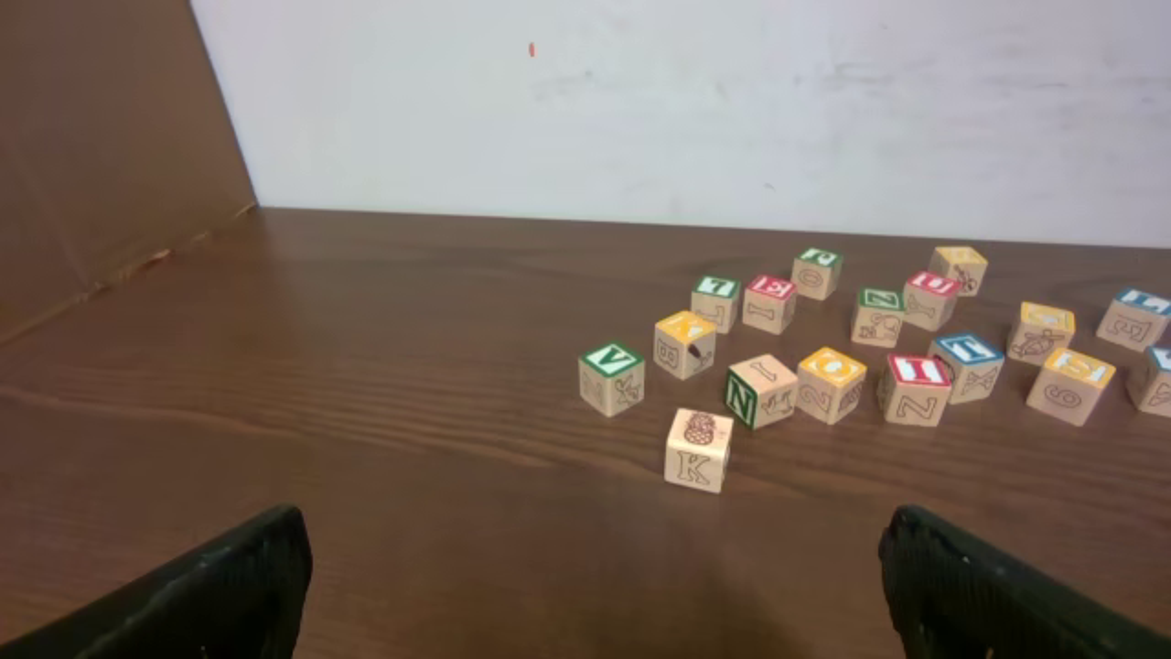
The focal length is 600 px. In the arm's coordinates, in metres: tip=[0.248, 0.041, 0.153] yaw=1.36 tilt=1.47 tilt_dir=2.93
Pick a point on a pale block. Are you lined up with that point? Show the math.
Pale block: pixel (699, 447)
Where the gripper would land if it went straight down: below the image
Offset right in the image ≈ 0.055 m
Offset up in the image ≈ 0.161 m
Image right, in the arm's axes = (cos(yaw), sin(yaw)) = (cos(1.36), sin(1.36)) = (0.209, 0.978)
Image up, in the arm's axes = (-sin(yaw), cos(yaw)) = (-0.978, 0.209)
Move = offset right × image right + offset up × image up = 0.055 × (0.209, 0.978) + 0.161 × (-0.978, 0.209) = (-0.146, 0.087) m
Goal = tip + move = (0.248, 0.041) + (-0.146, 0.087) = (0.102, 0.128) m
Length of the move = √((-0.146)² + 0.087²) = 0.170 m
Lined up (within 0.02 m)? 0.170 ≥ 0.02, so no
